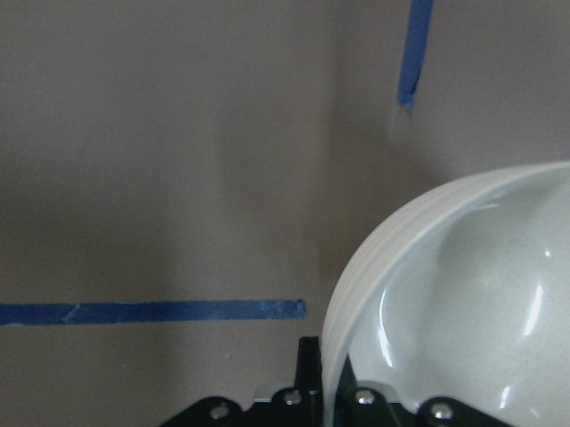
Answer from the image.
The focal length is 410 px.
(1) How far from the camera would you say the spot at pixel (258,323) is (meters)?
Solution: Approximately 0.192m
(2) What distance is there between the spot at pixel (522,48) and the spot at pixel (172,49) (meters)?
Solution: Approximately 0.150m
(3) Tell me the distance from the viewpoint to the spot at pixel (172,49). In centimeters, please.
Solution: Approximately 15.6cm
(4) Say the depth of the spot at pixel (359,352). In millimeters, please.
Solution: Approximately 201mm
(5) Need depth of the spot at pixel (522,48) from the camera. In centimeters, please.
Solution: Approximately 18.1cm
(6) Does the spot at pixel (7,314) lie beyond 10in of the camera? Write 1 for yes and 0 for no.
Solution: 0
